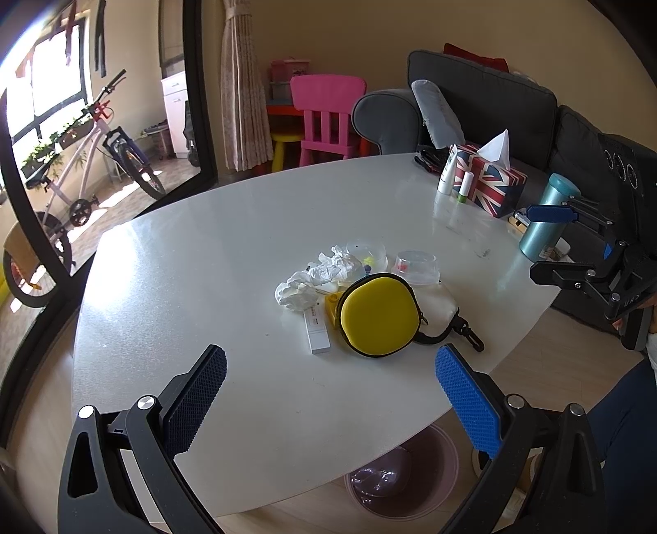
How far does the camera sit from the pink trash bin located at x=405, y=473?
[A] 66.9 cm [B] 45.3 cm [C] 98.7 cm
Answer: [B] 45.3 cm
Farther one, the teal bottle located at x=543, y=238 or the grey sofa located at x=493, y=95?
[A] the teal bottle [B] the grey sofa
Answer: [B] the grey sofa
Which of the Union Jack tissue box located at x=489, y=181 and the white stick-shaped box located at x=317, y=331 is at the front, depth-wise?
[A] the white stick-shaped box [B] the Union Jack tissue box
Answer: [A] the white stick-shaped box
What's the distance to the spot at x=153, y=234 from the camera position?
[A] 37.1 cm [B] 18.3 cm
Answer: [A] 37.1 cm
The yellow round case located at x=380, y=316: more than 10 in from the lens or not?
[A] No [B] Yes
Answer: [A] No
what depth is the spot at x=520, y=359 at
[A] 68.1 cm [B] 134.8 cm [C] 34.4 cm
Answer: [A] 68.1 cm
